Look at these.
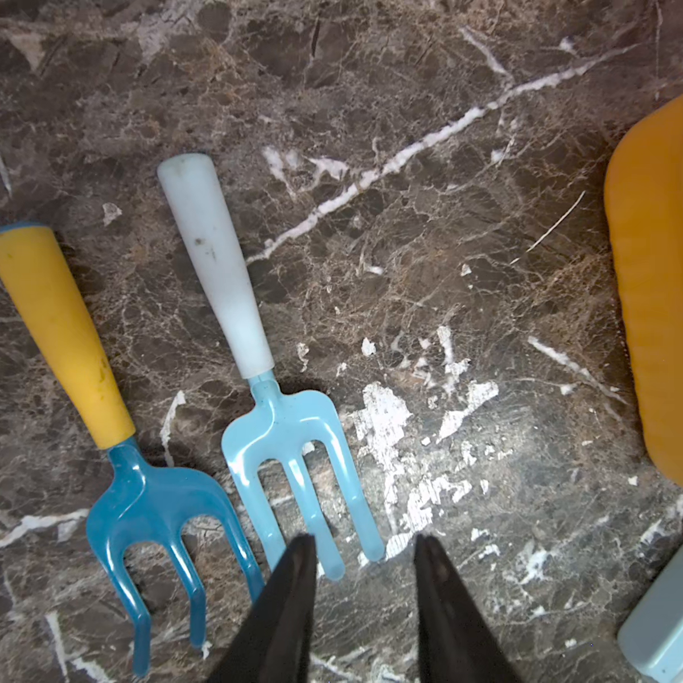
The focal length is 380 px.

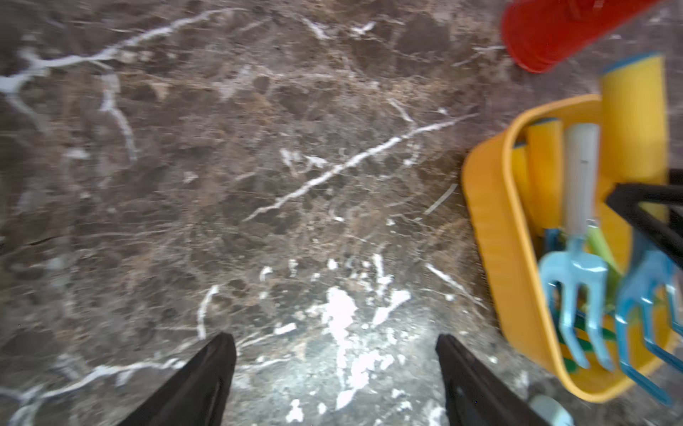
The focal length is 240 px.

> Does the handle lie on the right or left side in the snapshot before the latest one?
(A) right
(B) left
B
